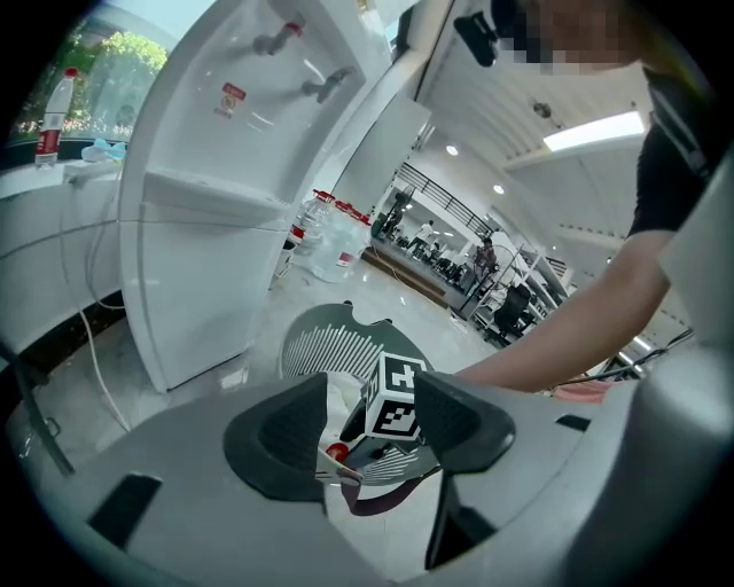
> From this vantage point, how far off is the basket?
394 millimetres
